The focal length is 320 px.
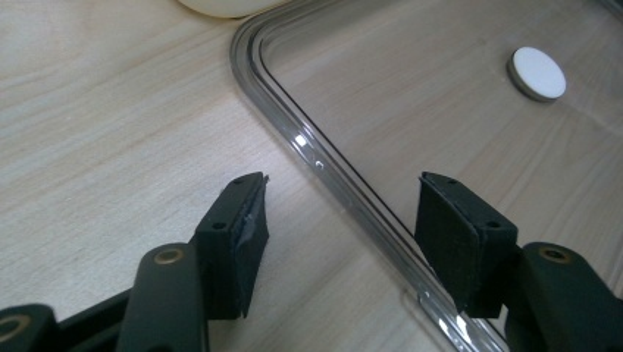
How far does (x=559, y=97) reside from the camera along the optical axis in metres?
0.18

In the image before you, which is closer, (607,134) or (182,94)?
(182,94)

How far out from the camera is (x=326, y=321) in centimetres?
10.5

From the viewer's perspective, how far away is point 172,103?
0.389 ft

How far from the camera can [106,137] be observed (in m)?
0.11

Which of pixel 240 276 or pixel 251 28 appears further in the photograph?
pixel 251 28

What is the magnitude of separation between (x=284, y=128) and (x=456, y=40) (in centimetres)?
12.4

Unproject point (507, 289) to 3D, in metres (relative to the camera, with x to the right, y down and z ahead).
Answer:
(0.043, 0.025, 0.070)

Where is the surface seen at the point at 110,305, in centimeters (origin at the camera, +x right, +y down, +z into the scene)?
(-3.9, 2.5, 6.1)

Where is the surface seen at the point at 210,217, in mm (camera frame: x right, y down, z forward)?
(-22, 9, 71)

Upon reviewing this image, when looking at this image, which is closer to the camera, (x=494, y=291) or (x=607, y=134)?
(x=494, y=291)

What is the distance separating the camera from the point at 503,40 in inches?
7.72

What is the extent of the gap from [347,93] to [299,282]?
8.4cm

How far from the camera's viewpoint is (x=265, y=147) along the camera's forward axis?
0.12 m

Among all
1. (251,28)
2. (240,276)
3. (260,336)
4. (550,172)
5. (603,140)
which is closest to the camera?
(240,276)

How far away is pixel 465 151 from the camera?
15.1 cm

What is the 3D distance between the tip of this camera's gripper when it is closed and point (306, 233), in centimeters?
1.8

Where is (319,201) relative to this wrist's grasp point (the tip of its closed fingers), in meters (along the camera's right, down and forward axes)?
(-0.007, 0.002, 0.007)

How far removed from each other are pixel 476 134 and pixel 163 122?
5.60 inches

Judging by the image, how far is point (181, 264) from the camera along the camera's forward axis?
0.06 m

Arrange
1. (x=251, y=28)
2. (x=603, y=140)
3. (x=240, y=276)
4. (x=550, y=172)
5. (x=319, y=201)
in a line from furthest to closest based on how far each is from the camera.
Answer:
(x=603, y=140)
(x=550, y=172)
(x=251, y=28)
(x=319, y=201)
(x=240, y=276)

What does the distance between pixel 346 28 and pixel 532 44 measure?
0.13 meters

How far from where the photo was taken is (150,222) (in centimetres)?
10.2

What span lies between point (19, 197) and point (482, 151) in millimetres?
182

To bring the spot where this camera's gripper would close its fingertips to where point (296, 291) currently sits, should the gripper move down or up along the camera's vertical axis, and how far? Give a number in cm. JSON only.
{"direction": "down", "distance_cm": 3.1}

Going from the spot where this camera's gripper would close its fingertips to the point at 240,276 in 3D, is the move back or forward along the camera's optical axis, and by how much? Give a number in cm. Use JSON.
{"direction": "back", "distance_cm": 4.3}

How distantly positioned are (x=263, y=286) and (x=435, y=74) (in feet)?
0.45
